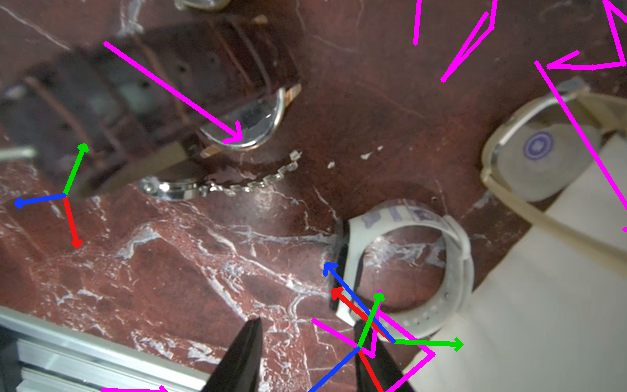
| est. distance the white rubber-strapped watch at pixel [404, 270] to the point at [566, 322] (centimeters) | 5.7 |
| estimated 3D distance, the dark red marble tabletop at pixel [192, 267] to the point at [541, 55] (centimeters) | 17.6 |
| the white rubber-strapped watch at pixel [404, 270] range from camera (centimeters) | 12.4 |
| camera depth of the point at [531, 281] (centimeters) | 9.3 |
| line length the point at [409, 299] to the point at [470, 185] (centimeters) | 6.4 |
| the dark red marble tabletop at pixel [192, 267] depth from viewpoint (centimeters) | 12.9 |
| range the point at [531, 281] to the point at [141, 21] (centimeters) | 17.6 |
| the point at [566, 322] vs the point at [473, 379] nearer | point at [566, 322] |
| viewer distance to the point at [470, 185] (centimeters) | 10.6 |
